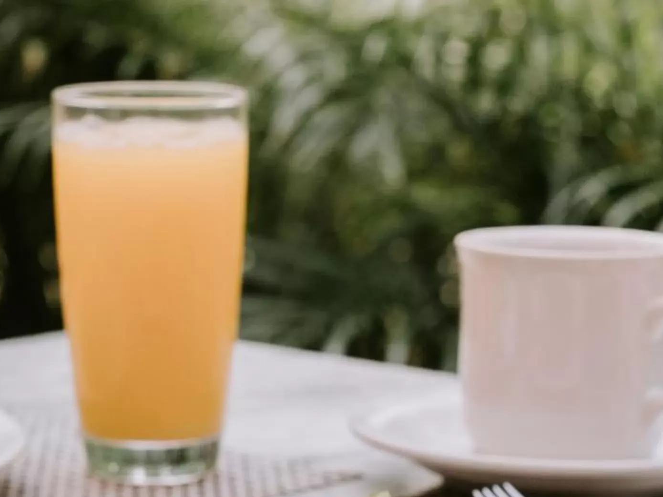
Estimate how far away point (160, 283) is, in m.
0.92
